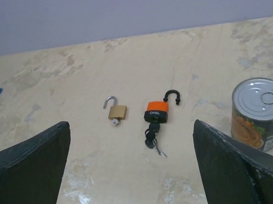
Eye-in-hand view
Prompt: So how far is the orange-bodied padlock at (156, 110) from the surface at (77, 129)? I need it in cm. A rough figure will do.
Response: 19

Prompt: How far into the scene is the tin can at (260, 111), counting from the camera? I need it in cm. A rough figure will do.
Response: 32

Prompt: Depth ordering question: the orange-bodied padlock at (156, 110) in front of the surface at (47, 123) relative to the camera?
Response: yes

